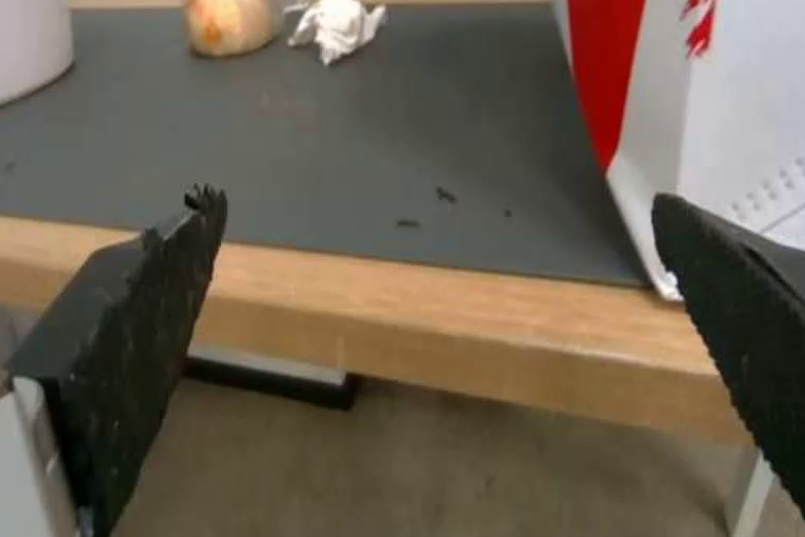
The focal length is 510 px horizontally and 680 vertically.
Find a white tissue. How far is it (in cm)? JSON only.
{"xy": [336, 22], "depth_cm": 42.4}
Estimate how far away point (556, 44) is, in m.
0.432
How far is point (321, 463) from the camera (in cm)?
106.7
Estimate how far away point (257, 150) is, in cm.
30.7
